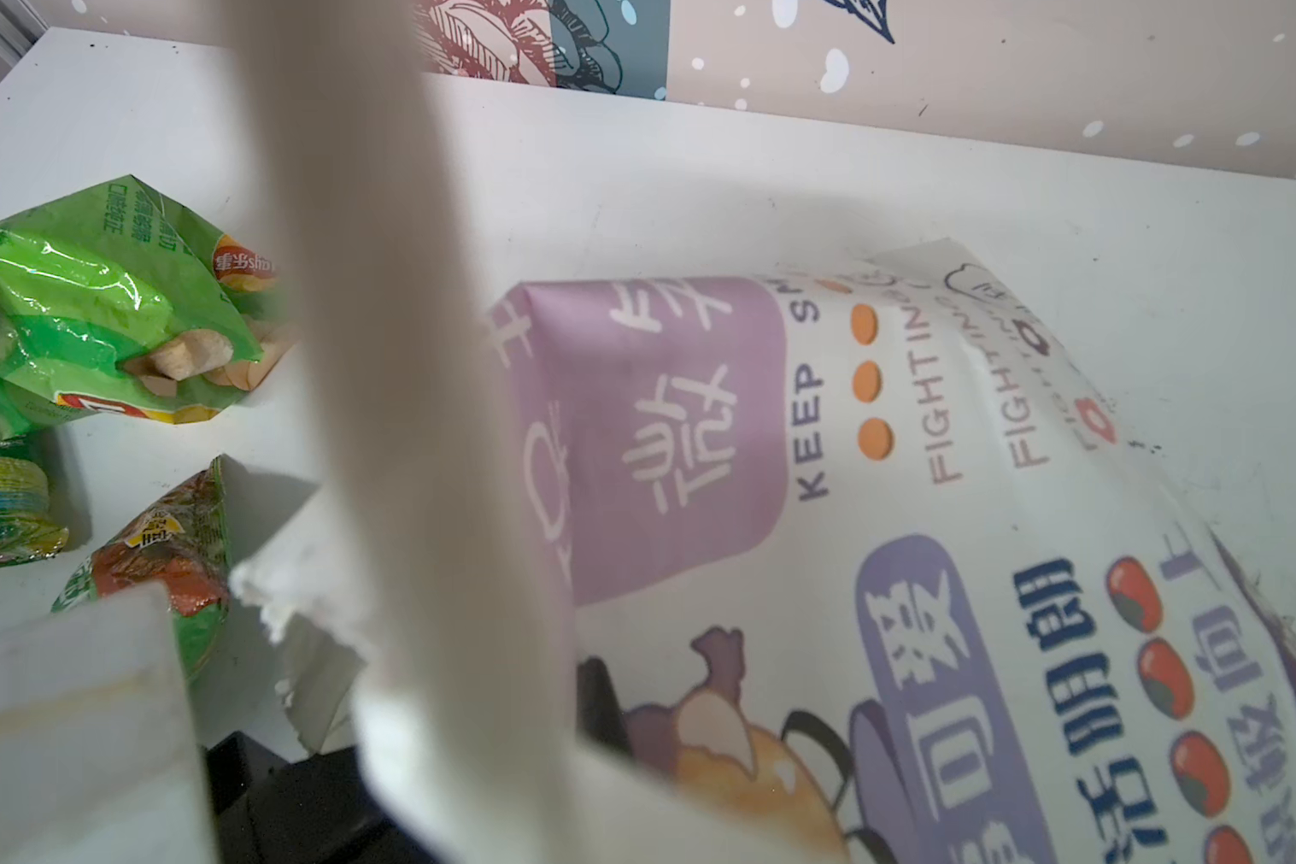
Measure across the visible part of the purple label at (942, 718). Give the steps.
Physical span: about 2.7 cm
Edge pixels: (891, 733), (1003, 701)
Span in the image = sqrt((1003 - 891)^2 + (733 - 701)^2) = 116 px
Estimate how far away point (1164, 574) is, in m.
0.139
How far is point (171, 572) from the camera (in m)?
0.242
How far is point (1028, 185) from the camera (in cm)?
35.6
